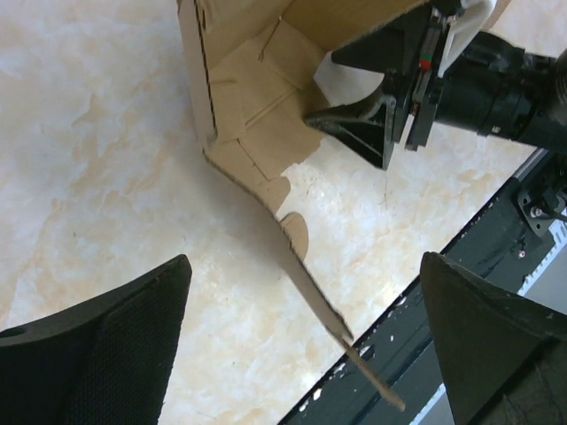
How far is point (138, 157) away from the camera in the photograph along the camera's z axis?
0.978 ft

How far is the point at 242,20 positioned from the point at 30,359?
0.807ft

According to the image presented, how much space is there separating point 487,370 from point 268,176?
0.848ft

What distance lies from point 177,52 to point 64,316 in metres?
0.259

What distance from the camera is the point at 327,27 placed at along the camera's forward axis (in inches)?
12.16

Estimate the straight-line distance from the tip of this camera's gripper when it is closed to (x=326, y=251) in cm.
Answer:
21.5

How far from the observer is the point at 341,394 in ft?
1.235

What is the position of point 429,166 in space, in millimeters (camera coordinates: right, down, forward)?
(154, -48, 394)

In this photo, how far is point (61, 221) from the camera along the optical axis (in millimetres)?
284

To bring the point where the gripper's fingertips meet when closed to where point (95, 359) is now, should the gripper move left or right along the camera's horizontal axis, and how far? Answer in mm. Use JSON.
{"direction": "left", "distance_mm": 50}

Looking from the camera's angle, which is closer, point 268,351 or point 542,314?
point 542,314

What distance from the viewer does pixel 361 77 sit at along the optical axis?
35.7cm

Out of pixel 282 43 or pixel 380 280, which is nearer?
pixel 282 43

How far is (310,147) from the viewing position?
13.54 inches

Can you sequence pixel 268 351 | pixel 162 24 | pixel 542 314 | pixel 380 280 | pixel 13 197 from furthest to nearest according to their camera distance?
1. pixel 380 280
2. pixel 268 351
3. pixel 162 24
4. pixel 13 197
5. pixel 542 314

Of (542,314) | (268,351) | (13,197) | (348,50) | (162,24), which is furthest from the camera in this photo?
(268,351)

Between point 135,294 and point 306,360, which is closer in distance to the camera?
point 135,294

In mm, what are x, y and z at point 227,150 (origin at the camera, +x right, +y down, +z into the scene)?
(-45, -50, 315)

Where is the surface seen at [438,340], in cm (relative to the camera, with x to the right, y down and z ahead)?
(5.3, 4.4, 12.7)

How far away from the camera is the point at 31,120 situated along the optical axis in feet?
0.895

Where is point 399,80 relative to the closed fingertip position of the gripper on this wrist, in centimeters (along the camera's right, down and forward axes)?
(5.9, -9.7, 7.2)

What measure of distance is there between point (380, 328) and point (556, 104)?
0.864 feet

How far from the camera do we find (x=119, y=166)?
29.4cm

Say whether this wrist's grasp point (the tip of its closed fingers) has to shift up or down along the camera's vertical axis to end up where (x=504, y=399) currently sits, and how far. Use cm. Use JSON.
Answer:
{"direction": "down", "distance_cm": 2.3}

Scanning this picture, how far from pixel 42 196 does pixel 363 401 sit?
13.43 inches

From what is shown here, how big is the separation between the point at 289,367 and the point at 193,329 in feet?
0.325

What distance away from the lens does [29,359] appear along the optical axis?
65mm
